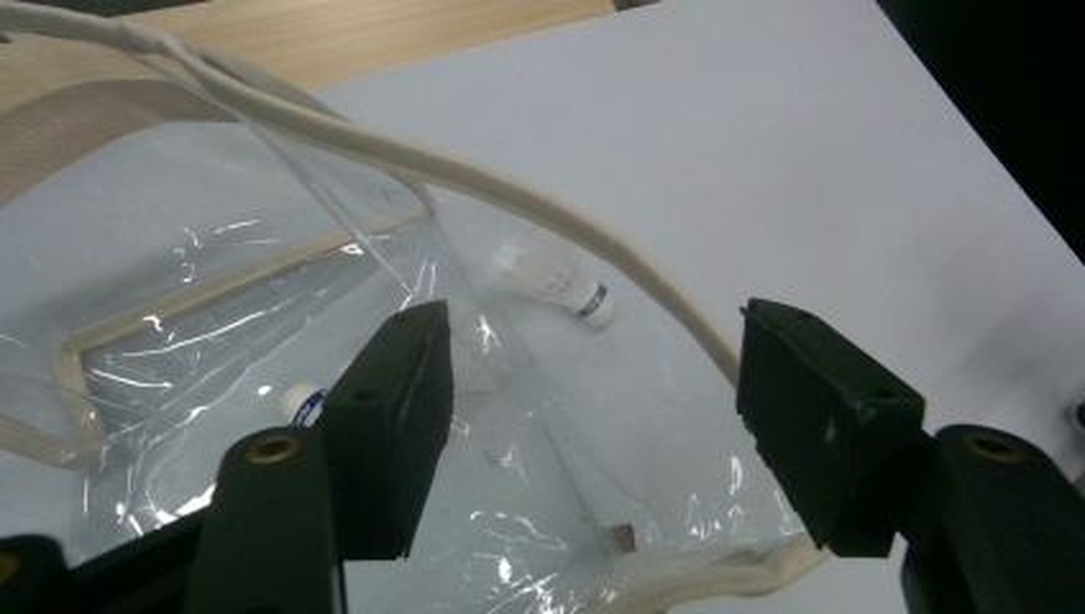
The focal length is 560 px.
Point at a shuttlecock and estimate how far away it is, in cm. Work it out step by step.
Location: (536, 272)
Edges: (498, 251), (614, 299)
Size in the image = sqrt((614 - 498)^2 + (299 - 251)^2) = 126 px
Physical size ≈ 8.0 cm
Distance = focal length * physical size / size in the image = 560 * 8.0 / 126 = 35.6 cm
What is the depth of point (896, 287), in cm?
43.9
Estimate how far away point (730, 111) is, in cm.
45.2
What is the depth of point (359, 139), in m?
0.147
